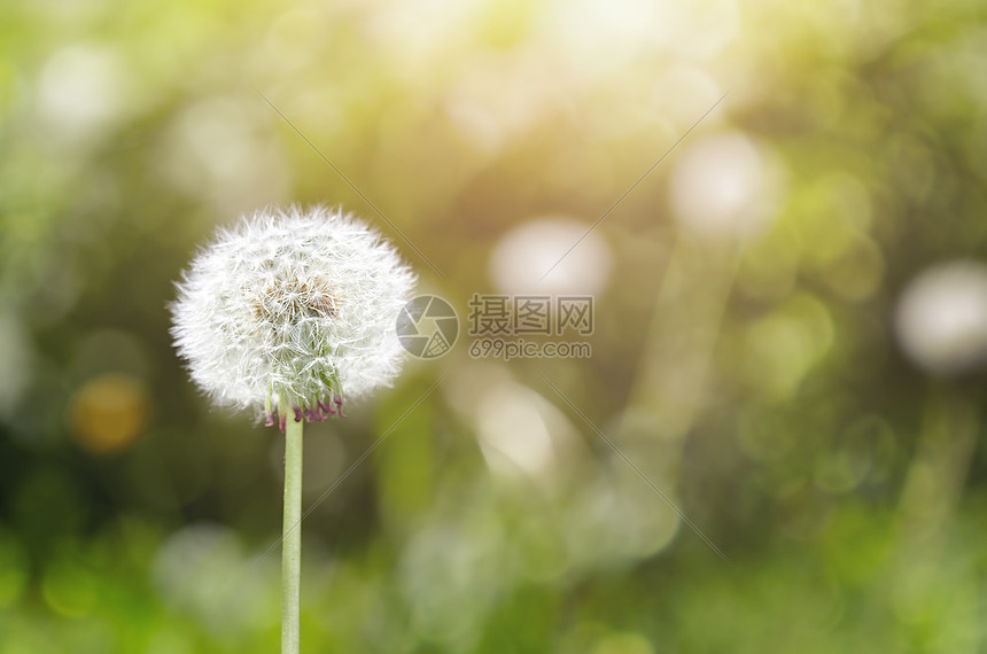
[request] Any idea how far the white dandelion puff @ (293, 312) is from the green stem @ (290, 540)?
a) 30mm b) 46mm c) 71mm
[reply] b) 46mm
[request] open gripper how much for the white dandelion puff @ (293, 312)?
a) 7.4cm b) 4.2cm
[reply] b) 4.2cm
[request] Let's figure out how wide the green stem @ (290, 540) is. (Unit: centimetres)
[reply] 0.3cm
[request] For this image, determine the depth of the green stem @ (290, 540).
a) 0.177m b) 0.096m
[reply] a) 0.177m
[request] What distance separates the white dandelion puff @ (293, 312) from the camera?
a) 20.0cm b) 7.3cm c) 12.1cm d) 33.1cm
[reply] a) 20.0cm
